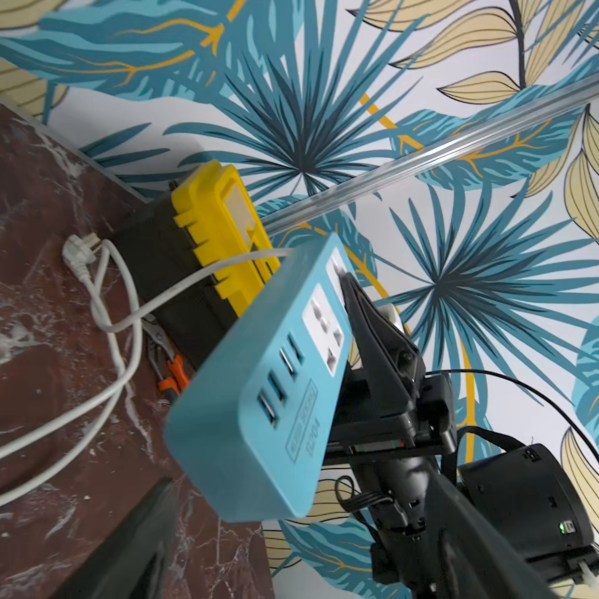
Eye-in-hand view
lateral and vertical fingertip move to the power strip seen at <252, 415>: 0.6 inches to the left, then 0.3 inches up
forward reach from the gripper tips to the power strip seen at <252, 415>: 0.7 inches
